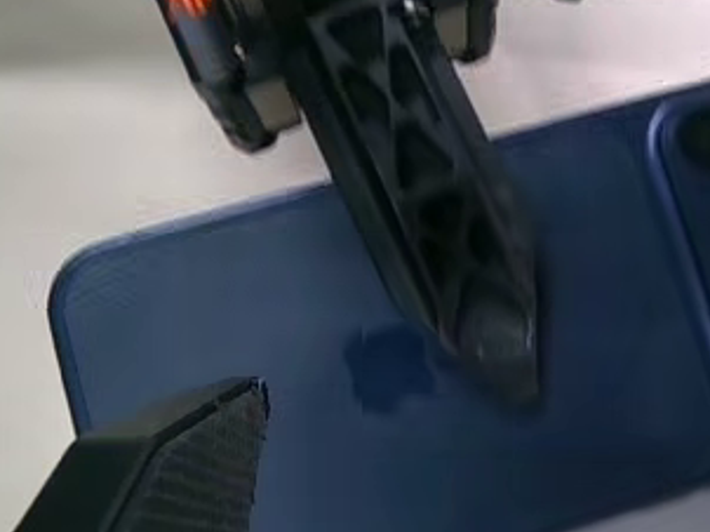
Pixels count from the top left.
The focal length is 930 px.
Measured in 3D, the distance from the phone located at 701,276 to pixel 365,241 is 2.3 inches.
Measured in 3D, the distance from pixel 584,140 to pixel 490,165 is 0.9 inches.
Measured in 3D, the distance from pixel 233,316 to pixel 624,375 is 2.7 inches.
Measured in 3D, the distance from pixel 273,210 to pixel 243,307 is 0.7 inches.
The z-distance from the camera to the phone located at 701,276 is 6.2 inches.
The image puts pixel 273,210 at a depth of 6.7 inches.
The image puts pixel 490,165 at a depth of 6.0 inches.
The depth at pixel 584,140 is 6.5 inches.
